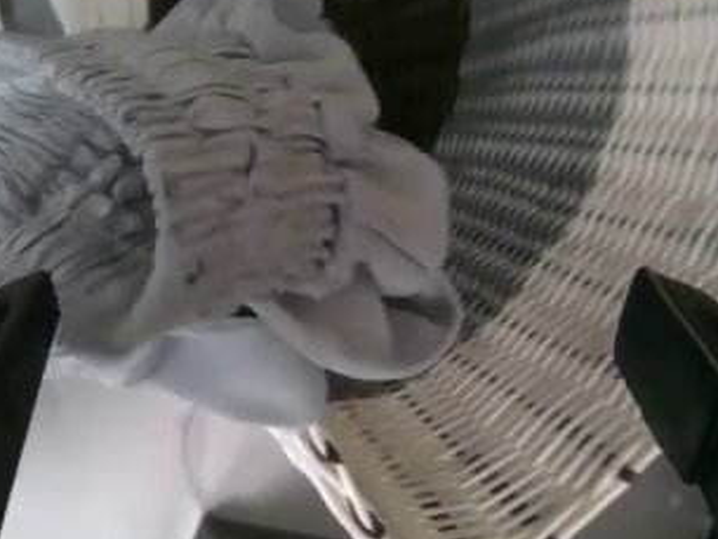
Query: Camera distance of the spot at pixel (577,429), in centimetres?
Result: 37.4
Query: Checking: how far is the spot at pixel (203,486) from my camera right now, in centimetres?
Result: 75.0
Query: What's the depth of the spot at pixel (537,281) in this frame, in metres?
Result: 0.463
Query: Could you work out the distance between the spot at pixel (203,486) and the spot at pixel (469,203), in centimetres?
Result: 40.9
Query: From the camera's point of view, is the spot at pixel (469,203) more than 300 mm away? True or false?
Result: True
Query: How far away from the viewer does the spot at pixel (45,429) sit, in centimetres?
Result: 65.6
